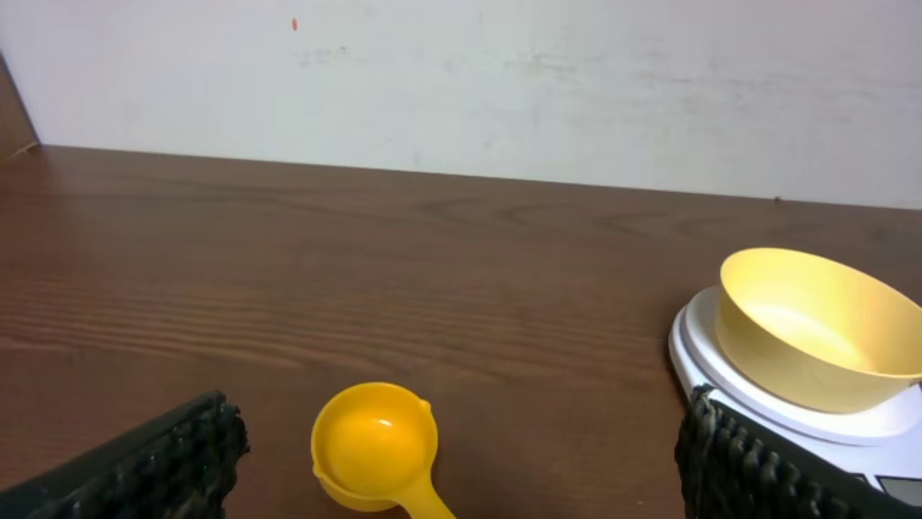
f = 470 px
Q: If the camera turned away from the white scale at (869,440) by mistake, from which edge of the view would the white scale at (869,440) leave, right or left?
A: Right
Q: If this photo were rotated a quarter turn anticlockwise, which part would the white scale at (869,440) end up in, bottom or top?
A: Top
